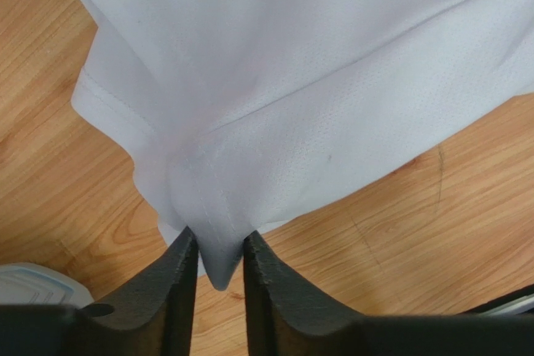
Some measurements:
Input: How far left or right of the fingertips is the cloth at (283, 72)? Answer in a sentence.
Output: Relative to the jaws, the side-to-side position of the cloth at (283, 72) is 0.021 meters right.
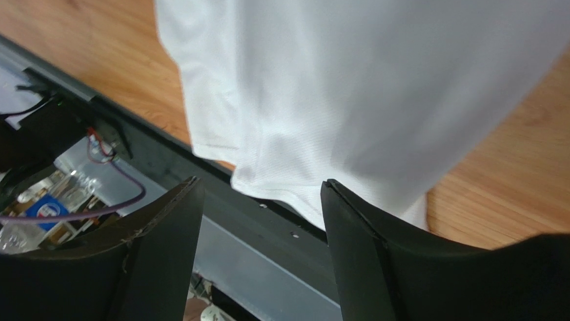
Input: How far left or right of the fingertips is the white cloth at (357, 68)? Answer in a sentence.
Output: Relative to the jaws, the side-to-side position of the white cloth at (357, 68) is 0.043 meters right.
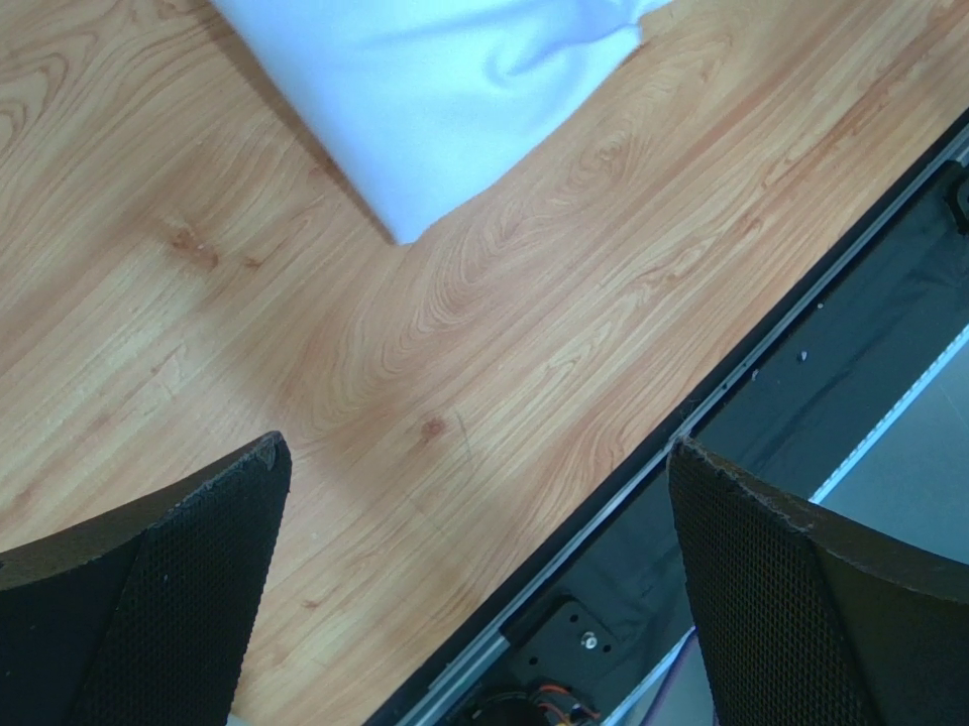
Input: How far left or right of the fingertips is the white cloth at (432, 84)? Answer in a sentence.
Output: Relative to the jaws, the side-to-side position of the white cloth at (432, 84) is 0.026 meters left.
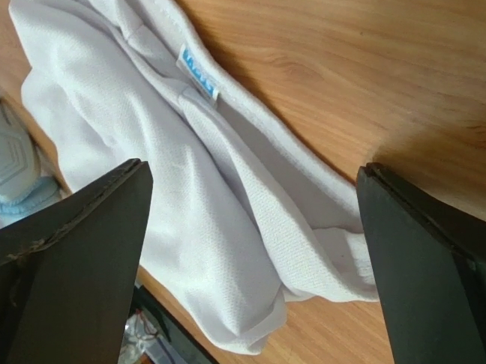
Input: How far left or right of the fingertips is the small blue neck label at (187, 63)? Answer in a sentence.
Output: Relative to the jaws, the side-to-side position of the small blue neck label at (187, 63) is 0.026 meters left.
